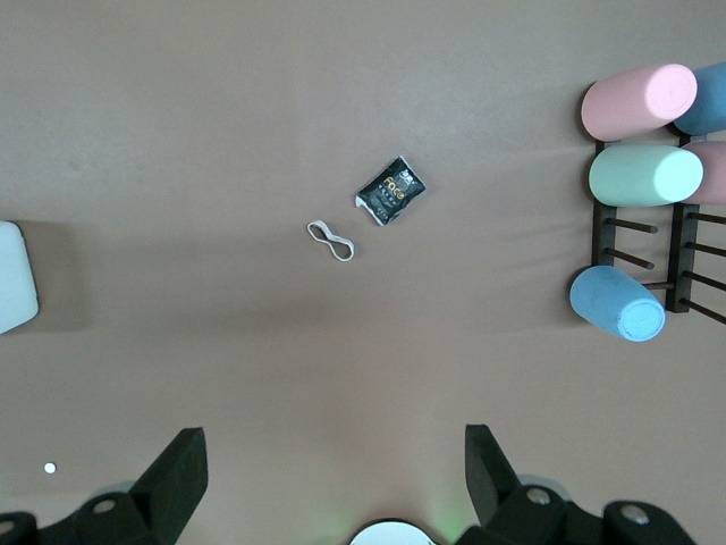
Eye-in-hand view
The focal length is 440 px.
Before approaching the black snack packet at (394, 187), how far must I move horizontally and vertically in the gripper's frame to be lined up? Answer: 0.050m to the right, 0.122m up.
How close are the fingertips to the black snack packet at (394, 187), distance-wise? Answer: Approximately 0.430m.
